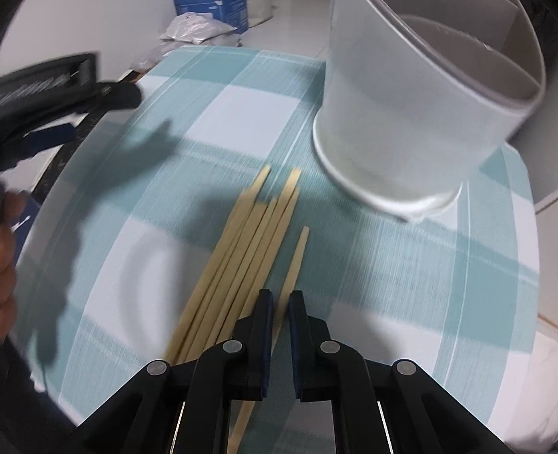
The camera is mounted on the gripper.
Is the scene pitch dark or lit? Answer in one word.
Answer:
Lit
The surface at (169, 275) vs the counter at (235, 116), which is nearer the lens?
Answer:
surface at (169, 275)
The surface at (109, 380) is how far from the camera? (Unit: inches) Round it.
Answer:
4
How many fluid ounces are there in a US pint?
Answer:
16 fluid ounces
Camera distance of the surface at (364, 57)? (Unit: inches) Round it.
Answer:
3
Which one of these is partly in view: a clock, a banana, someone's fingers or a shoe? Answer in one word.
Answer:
Fingers
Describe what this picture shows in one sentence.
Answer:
A black gripper reaches over several thin wooden sticks lying on a blue and white checked surface, next to a pale container.
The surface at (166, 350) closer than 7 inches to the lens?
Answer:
Yes.
